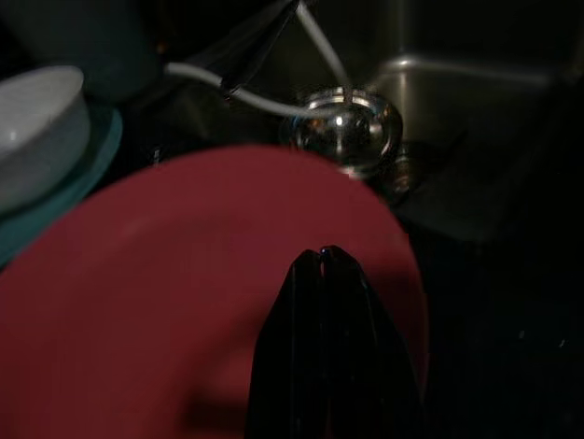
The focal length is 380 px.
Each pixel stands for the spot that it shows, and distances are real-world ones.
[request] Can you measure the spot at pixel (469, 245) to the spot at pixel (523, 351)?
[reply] 1.9 inches
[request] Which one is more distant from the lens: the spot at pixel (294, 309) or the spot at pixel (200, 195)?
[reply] the spot at pixel (200, 195)
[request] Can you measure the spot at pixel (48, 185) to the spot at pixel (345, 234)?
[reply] 8.8 inches
